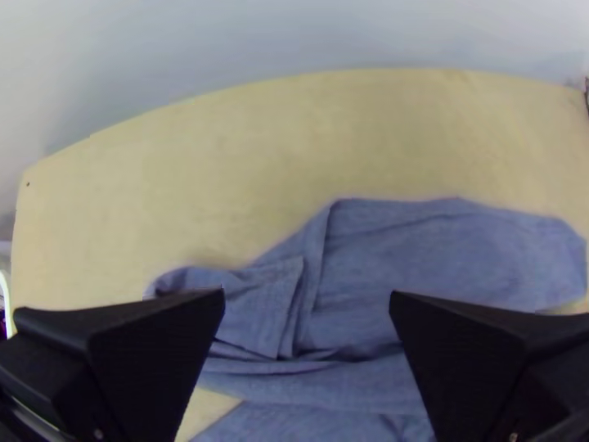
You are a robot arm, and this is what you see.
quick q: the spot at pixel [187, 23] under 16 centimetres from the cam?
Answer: No.
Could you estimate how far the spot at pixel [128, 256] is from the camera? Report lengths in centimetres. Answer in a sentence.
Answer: Relative to the camera, the spot at pixel [128, 256] sits at a depth of 21.5 centimetres.
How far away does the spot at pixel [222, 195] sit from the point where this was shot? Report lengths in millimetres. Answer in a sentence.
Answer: The camera is separated from the spot at pixel [222, 195] by 231 millimetres.
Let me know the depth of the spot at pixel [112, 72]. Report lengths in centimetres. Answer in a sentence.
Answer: Measured from the camera, the spot at pixel [112, 72] is 26.7 centimetres away.
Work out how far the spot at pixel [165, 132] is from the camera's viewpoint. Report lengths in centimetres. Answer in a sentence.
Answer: The spot at pixel [165, 132] is at a depth of 25.5 centimetres.
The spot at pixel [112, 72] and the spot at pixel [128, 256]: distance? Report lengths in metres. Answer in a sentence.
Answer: A straight line from the spot at pixel [112, 72] to the spot at pixel [128, 256] would be 0.242 metres long.
